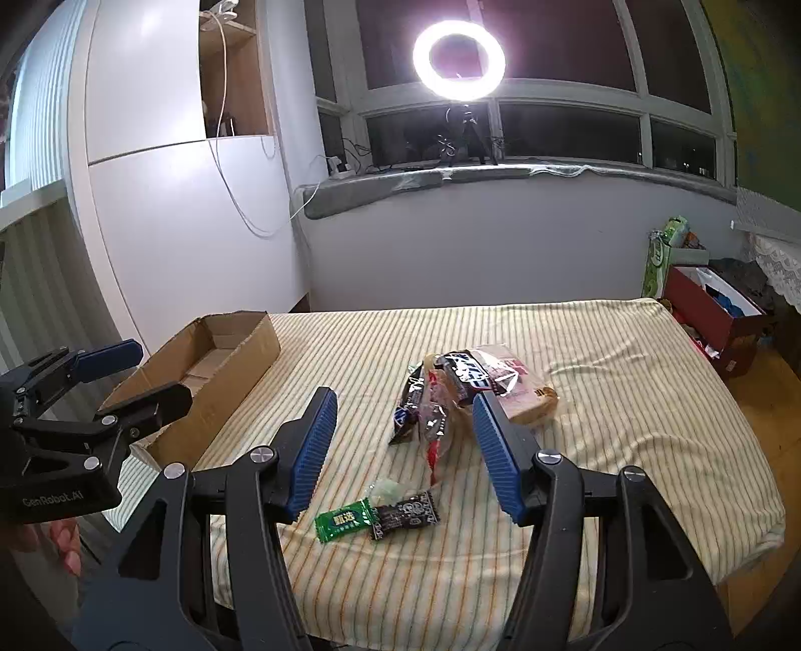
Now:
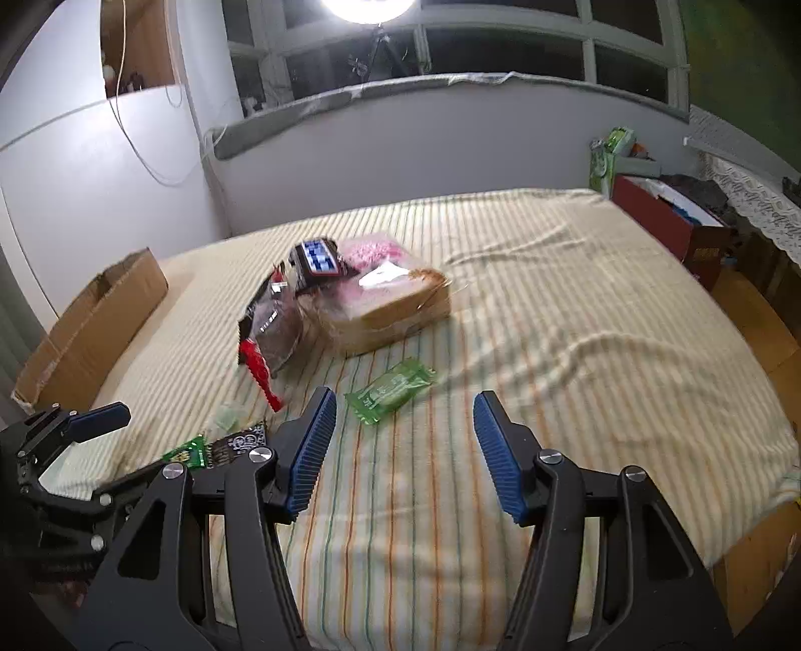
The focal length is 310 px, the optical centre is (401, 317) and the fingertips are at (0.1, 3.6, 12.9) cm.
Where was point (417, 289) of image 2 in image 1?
[539, 403]
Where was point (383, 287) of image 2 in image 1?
[514, 398]
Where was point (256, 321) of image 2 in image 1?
[423, 417]
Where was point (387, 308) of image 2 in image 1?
[518, 416]
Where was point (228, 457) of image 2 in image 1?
[399, 521]
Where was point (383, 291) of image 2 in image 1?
[515, 402]
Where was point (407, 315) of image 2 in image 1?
[530, 421]
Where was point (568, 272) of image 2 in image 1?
[633, 383]
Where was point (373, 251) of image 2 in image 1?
[504, 367]
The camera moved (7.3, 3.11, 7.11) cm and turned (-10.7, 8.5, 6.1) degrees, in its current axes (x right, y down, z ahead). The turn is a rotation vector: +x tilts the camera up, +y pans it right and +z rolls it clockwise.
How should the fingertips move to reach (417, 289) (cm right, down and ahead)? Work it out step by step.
In image 1: (539, 403)
Lens distortion: too large to triangulate
Estimated depth ~ 18.0 cm
Right of the camera = (x - centre x) * depth / focal length = (417 - 401) * 18.0 / 310 = 0.9 cm
Down from the camera = (y - centre y) * depth / focal length = (289 - 317) * 18.0 / 310 = -1.6 cm
Offset = (right, down, depth) - fingertips = (0.9, -1.6, 18.0) - (0.1, 3.6, 12.9) = (0.8, -5.2, 5.1) cm
Between the fingers? no
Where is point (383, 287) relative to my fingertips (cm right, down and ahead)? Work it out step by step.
In image 1: (514, 398)
Lens distortion: too large to triangulate
Estimated depth ~ 18.0 cm
Right of the camera = (x - centre x) * depth / focal length = (383 - 401) * 18.0 / 310 = -1.0 cm
Down from the camera = (y - centre y) * depth / focal length = (287 - 317) * 18.0 / 310 = -1.7 cm
Offset = (right, down, depth) - fingertips = (-1.0, -1.7, 18.0) - (0.1, 3.6, 12.9) = (-1.1, -5.3, 5.1) cm
Between the fingers? no
